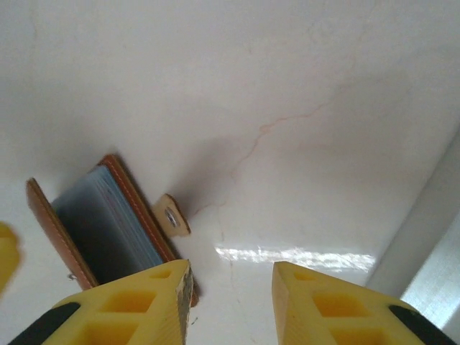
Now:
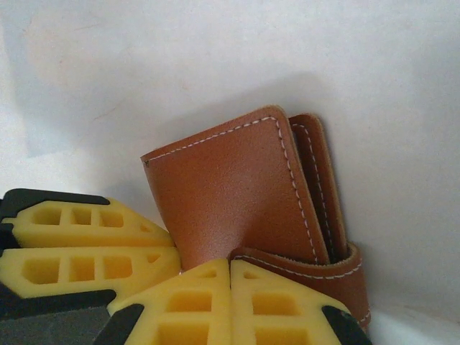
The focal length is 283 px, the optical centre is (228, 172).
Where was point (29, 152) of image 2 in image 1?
out of view
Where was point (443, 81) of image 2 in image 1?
[134, 119]
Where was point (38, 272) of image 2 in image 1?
out of view
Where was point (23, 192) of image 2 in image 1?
out of view
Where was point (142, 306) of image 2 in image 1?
on the gripper
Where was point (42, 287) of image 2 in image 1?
out of view
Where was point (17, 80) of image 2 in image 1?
out of view
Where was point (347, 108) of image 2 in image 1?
[113, 139]
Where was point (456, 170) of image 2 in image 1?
[152, 152]
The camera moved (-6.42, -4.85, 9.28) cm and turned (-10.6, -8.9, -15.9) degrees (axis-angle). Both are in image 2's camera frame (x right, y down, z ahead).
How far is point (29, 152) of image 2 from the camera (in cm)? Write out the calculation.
In image 1: out of view, so can't triangulate
Depth by eye ~ 23.7 cm
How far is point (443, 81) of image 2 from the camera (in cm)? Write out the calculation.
In image 1: (134, 119)
Lens distortion: small
Without the rotation = (134, 119) rotated by (10.6, 8.9, 15.9) degrees = (202, 47)
Shift in x = 202 - 443 = -241 px
Pixels from centre = 202 - 228 = -26 px
Depth = (focal length * move right - pixels from centre * move ahead) / shift = (283 * (-6.42) - (-26) * 9.28) / (-241) = (-1816.86 - (-241.28)) / (-241) = -1575.58 / (-241) = 6.5 cm
